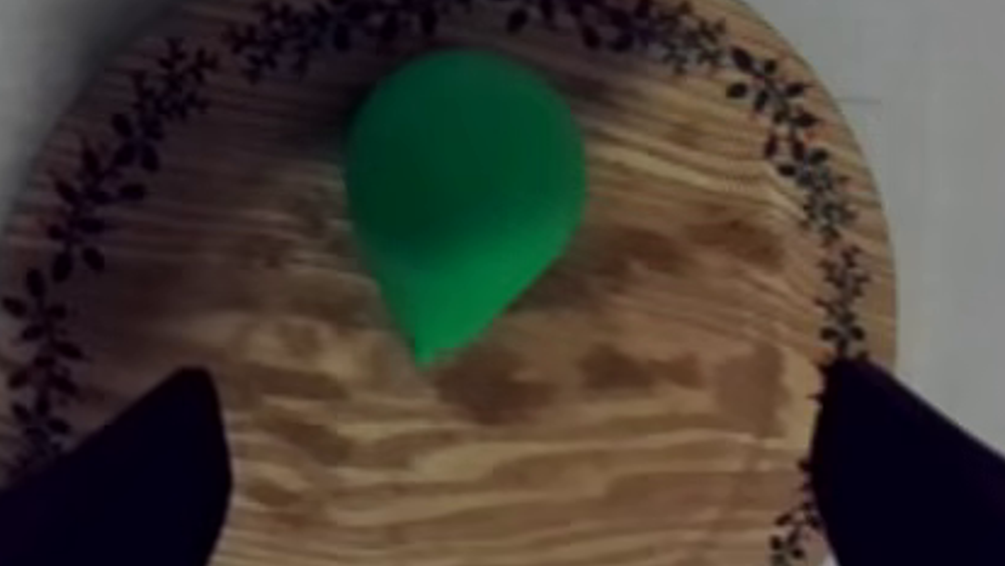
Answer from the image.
- i need the depth for the green toy pear
Answer in centimetres.
- 21.8 centimeters
- What would you say the width of the green toy pear is in centimetres?
- 6.1 centimeters
